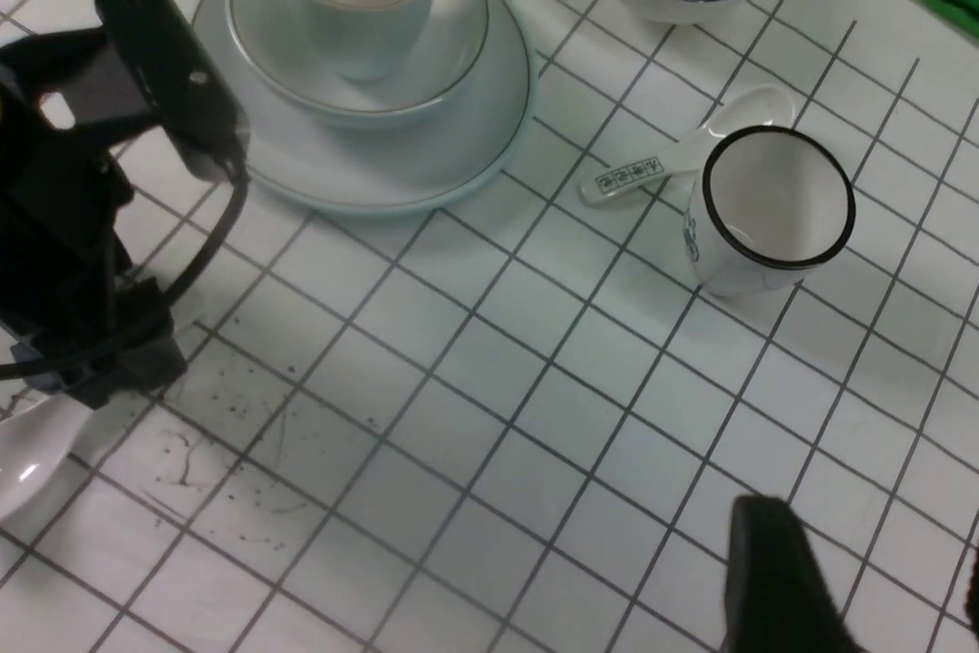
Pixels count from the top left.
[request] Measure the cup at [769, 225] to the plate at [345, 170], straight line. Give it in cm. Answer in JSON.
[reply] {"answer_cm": 22.6}
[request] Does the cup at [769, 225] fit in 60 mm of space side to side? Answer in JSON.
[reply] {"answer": false}
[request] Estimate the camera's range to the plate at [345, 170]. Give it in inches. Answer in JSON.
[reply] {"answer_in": 16.9}
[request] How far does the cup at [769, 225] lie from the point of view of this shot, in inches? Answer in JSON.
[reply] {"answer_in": 17.5}
